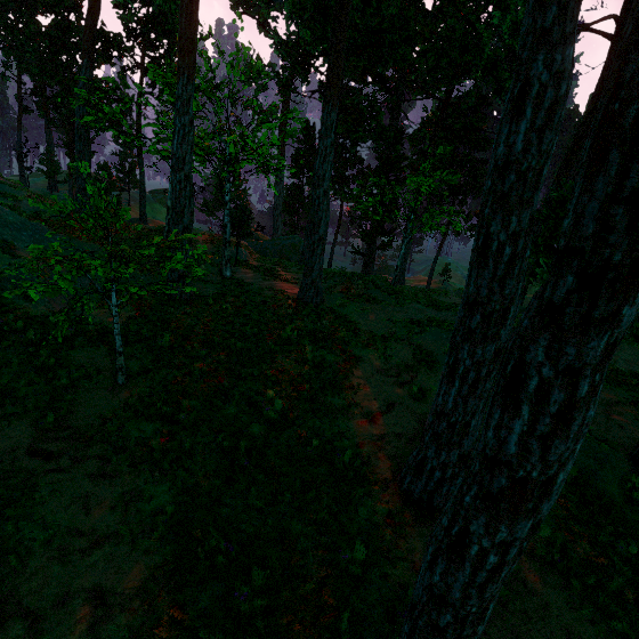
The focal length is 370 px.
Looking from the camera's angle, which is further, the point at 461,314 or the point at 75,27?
the point at 75,27

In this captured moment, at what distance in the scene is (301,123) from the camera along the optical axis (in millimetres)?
18165

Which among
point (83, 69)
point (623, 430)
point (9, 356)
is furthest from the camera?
point (83, 69)

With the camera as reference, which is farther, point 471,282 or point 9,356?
point 9,356

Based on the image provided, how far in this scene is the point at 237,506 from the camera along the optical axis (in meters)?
6.79

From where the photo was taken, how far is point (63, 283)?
24.5 feet

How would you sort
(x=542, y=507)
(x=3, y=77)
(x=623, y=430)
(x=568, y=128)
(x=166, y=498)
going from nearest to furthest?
(x=542, y=507)
(x=166, y=498)
(x=623, y=430)
(x=3, y=77)
(x=568, y=128)

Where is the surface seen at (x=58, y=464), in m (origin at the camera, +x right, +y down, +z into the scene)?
(-5.17, 2.87, 7.08)

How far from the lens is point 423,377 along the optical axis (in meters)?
12.5

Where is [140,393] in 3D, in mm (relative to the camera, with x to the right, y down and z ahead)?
(-4819, 1972, 9671)

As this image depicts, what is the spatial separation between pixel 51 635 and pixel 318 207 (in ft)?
52.1

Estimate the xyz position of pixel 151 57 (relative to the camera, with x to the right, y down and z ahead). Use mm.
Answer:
(-15405, -23926, 31991)

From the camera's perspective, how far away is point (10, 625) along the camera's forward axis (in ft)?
15.0

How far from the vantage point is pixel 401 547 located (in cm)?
652

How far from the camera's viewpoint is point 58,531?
580cm

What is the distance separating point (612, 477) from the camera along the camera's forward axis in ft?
27.5

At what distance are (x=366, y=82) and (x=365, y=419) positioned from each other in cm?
5024

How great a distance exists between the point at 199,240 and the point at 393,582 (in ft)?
88.4

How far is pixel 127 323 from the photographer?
1356 cm

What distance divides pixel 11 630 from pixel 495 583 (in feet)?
19.0

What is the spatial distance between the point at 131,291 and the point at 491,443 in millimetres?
8199

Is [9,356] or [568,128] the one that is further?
[568,128]

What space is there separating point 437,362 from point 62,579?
11.8 meters
